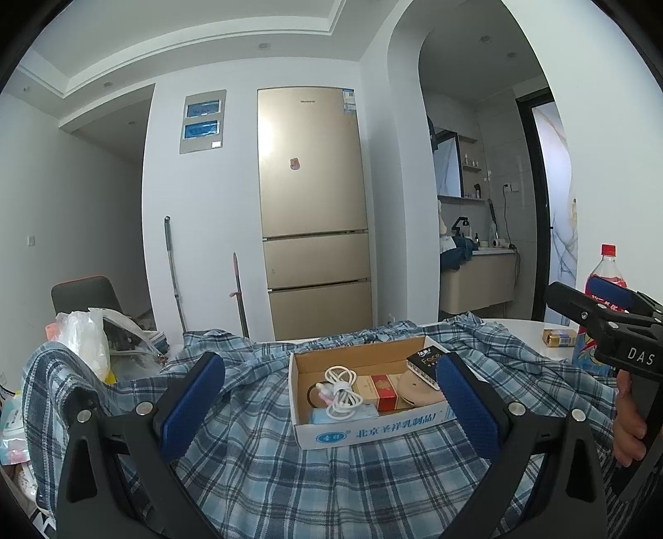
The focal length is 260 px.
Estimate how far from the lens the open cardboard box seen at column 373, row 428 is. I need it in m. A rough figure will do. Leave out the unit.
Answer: 0.23
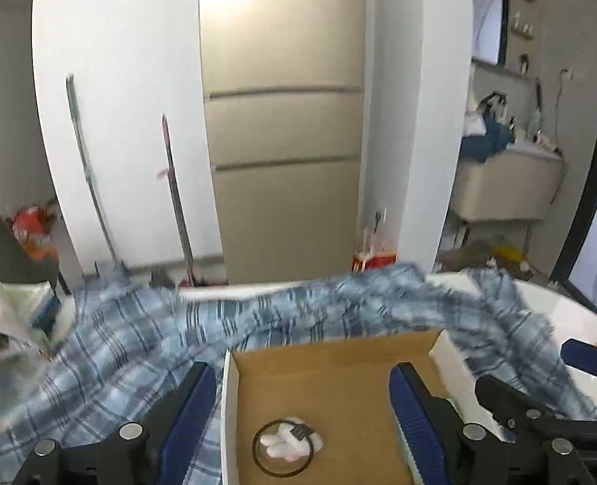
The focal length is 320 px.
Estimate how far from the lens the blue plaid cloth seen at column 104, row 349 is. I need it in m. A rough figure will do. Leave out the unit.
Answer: 0.31
